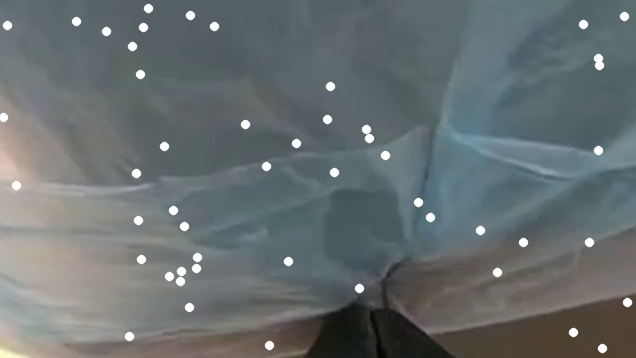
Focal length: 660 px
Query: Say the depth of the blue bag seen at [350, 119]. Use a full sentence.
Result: The blue bag seen at [350, 119] lies at roughly 10.4 cm from the camera.
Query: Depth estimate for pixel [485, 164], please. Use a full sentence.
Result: The estimated depth of pixel [485, 164] from the camera is 10.6 cm.
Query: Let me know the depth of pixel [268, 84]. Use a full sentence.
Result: From where the picture was taken, pixel [268, 84] is about 10.1 cm away.
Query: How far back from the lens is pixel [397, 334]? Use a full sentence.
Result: Looking through the camera, pixel [397, 334] is about 9.1 cm away.
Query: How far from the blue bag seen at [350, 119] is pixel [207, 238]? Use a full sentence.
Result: Measured point to point, pixel [207, 238] and the blue bag seen at [350, 119] are 3.1 cm apart.
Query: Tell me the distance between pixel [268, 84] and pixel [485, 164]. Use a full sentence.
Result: As the crow flies, pixel [268, 84] to pixel [485, 164] is 3.6 cm.
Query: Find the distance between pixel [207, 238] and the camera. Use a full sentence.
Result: The scene depth at pixel [207, 238] is 11.1 cm.
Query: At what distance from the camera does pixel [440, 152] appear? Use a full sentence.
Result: The photo places pixel [440, 152] at a depth of 10.6 cm.
